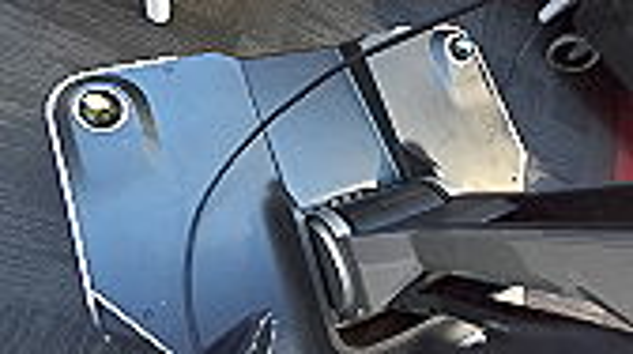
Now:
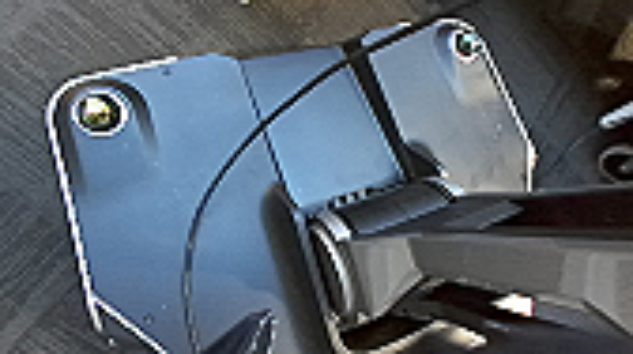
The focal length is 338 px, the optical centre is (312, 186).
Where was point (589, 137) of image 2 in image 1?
[535, 35]
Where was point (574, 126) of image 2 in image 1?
[518, 29]
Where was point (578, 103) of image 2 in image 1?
[515, 5]
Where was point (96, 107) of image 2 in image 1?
moved
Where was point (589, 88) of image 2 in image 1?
out of view
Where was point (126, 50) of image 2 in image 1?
hidden
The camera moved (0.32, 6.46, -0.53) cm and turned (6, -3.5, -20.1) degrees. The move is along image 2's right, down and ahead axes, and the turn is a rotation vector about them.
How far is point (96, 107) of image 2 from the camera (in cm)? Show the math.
In image 1: it moved, so can't triangulate
Depth by eye ≈ 38.7 cm
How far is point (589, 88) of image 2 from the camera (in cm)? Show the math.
In image 1: out of view, so can't triangulate
Depth by eye ≈ 108.9 cm
